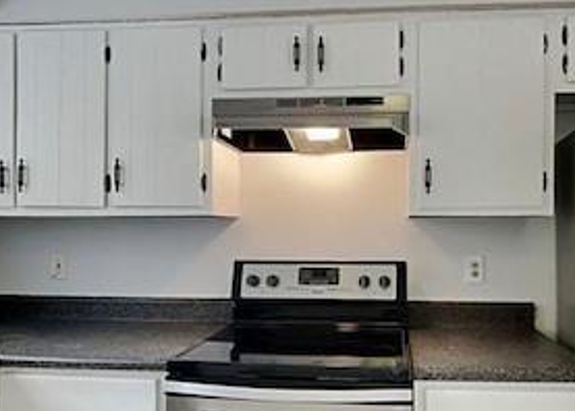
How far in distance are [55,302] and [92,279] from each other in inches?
7.5

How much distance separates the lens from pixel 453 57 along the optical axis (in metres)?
2.31

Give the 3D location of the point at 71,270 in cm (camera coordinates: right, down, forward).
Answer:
(-91, 29, 292)

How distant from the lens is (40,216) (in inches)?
106

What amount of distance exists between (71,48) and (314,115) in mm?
995

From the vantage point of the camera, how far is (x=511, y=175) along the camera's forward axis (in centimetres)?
224

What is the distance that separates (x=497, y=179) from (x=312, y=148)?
0.73 metres

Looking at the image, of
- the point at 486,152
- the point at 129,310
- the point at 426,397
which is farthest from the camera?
the point at 129,310

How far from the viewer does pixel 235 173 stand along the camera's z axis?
276 centimetres

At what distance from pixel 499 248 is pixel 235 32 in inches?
51.1

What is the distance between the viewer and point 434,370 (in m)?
1.88

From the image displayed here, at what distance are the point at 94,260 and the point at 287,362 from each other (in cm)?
127

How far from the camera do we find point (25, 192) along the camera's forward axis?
8.57ft

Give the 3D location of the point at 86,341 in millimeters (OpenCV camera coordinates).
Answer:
(-708, 491, 2395)

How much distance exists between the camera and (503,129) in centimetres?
226

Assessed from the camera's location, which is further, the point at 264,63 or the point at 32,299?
the point at 32,299

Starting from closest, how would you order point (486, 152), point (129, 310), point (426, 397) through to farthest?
point (426, 397)
point (486, 152)
point (129, 310)

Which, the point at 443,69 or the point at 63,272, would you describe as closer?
the point at 443,69

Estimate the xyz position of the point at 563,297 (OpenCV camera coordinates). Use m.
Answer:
(1.04, 0.35, 2.36)

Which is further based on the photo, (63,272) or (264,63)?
(63,272)

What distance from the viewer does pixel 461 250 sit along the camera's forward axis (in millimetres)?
2595

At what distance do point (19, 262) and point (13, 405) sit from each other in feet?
3.13

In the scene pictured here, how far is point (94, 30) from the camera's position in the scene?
2597 mm
